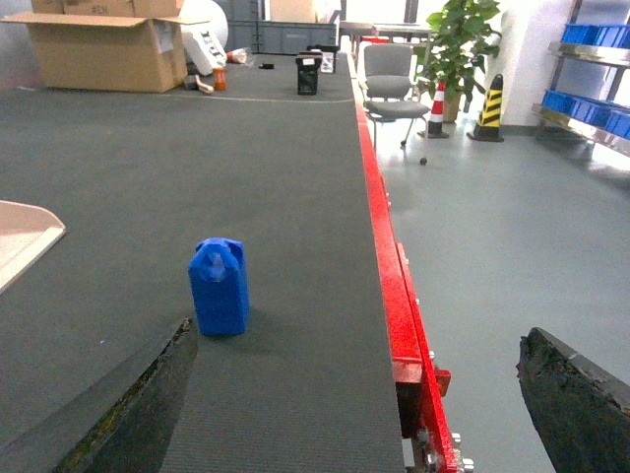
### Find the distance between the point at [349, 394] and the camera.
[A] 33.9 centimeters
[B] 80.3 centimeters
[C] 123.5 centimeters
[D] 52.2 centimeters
[A] 33.9 centimeters

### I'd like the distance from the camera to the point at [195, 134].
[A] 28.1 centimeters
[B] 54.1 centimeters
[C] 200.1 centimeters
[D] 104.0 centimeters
[D] 104.0 centimeters

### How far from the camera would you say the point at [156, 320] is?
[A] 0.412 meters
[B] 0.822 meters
[A] 0.412 meters

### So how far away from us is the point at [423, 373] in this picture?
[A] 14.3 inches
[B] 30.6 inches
[A] 14.3 inches

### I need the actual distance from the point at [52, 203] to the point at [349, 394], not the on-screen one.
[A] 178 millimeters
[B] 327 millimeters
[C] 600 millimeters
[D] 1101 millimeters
[C] 600 millimeters

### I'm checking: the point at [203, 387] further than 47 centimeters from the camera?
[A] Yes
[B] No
[B] No

